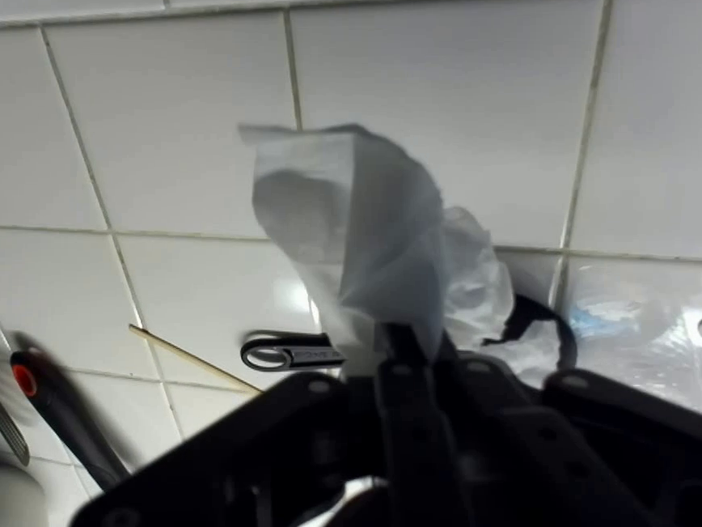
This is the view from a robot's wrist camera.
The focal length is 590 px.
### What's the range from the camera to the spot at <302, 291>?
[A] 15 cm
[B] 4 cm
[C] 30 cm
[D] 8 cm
[C]

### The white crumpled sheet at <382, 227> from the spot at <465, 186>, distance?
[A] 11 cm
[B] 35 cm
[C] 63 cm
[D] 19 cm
[A]

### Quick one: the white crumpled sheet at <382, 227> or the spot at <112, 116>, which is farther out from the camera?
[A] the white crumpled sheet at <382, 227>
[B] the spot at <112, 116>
[B]

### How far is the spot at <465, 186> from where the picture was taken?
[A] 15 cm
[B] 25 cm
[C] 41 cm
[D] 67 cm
[B]

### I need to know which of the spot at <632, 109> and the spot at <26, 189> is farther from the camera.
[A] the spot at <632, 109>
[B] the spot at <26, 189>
[B]

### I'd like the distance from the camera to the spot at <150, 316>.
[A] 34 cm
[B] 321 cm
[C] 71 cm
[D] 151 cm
[A]

